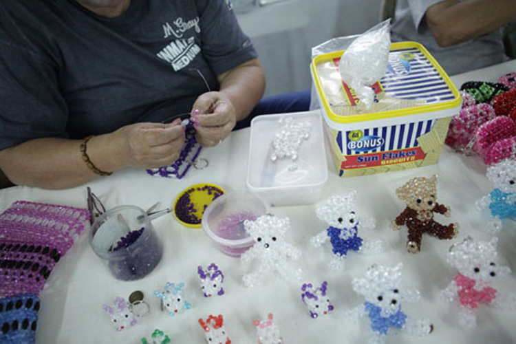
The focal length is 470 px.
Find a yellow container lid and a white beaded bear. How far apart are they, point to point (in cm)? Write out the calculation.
Yellow container lid: at (393, 87), depth ~ 74.5 cm
White beaded bear: at (270, 250), depth ~ 65.1 cm
Gap in the image plane ~ 31.4 cm
Depth gap = 74.5 - 65.1 = 9.4 cm
Total distance = sqrt(gap in the image plane**2 + depth gap**2) = sqrt(31.4**2 + 9.4**2) = 32.8 cm
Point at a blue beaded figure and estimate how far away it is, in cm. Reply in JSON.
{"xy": [343, 228], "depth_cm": 66.5}
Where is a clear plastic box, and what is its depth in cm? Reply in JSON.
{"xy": [282, 169], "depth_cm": 77.8}
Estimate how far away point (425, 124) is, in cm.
72.0
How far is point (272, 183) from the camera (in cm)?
75.5
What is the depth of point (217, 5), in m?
0.913
